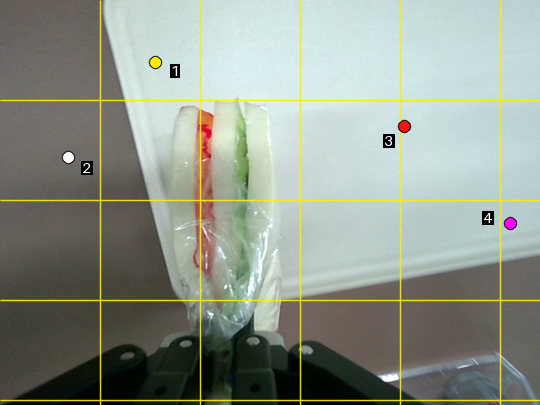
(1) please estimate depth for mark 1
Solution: about 24.6 cm
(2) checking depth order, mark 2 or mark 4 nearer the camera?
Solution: mark 2
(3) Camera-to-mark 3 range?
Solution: about 27.8 cm
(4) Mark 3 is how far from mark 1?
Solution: about 20.8 cm
